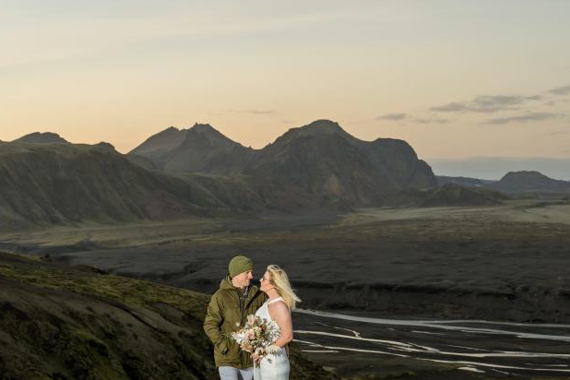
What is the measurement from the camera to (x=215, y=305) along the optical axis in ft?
41.9

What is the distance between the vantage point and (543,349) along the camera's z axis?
79195mm

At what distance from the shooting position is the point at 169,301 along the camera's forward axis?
62.7 metres

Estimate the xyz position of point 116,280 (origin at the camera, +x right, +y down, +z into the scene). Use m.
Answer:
(-15.17, 8.19, 72.48)

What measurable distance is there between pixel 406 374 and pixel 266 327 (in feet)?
184

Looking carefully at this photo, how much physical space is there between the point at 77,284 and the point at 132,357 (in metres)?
24.3

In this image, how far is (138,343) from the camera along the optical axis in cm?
4315

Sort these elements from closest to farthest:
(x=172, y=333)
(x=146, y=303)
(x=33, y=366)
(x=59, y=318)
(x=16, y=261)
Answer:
1. (x=33, y=366)
2. (x=59, y=318)
3. (x=172, y=333)
4. (x=146, y=303)
5. (x=16, y=261)

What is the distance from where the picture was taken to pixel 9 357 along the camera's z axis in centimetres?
3411

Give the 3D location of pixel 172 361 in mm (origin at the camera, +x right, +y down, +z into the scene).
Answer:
(-5971, 9042, 42399)

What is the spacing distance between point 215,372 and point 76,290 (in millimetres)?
18059

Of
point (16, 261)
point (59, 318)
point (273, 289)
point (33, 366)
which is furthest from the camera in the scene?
point (16, 261)

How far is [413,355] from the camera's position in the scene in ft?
247

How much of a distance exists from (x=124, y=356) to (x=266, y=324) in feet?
98.9

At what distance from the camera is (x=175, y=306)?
58337 mm

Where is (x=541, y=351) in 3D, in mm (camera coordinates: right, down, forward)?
(24668, 15561, 77745)

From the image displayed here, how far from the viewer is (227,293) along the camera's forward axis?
12.9 meters

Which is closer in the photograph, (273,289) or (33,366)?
(273,289)

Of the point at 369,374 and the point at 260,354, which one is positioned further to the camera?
the point at 369,374

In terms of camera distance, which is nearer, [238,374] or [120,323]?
[238,374]

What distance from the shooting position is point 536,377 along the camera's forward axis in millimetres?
65419

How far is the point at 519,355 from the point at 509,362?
4.09 meters

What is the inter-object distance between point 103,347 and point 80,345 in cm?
118
